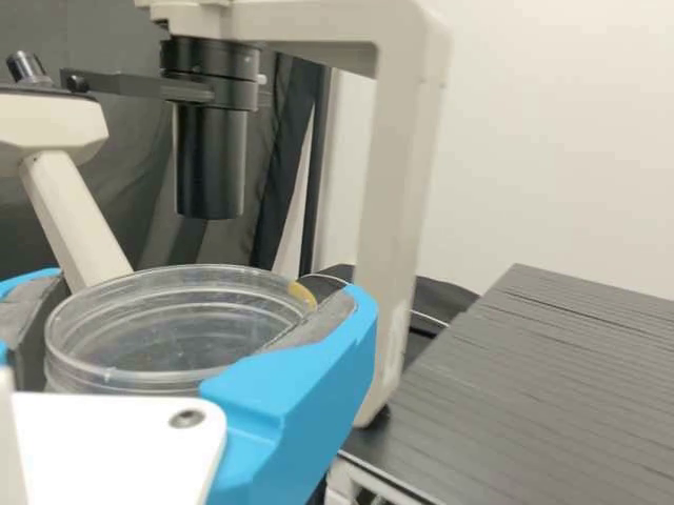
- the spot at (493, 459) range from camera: 27.3 cm
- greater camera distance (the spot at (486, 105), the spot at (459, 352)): the spot at (486, 105)
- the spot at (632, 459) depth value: 28.7 cm
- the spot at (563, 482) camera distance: 26.1 cm
